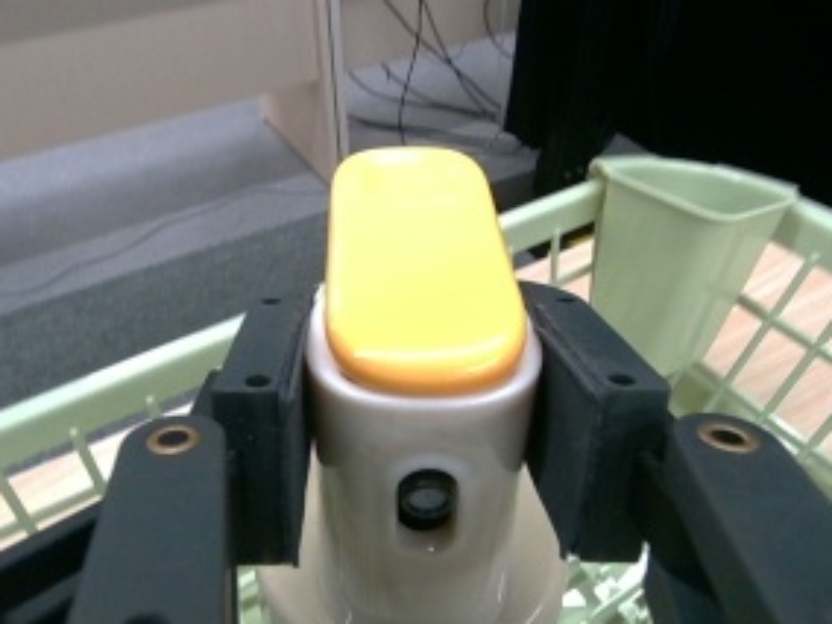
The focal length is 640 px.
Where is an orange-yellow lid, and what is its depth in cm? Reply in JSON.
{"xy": [420, 270], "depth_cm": 8.8}
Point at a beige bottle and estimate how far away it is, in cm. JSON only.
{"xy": [417, 499], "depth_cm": 8.6}
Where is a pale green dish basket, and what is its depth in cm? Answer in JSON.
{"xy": [36, 426], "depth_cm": 23.3}
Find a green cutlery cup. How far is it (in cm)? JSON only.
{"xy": [672, 268], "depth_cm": 28.9}
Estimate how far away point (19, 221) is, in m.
1.796
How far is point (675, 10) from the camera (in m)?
1.240
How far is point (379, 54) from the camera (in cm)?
166.6
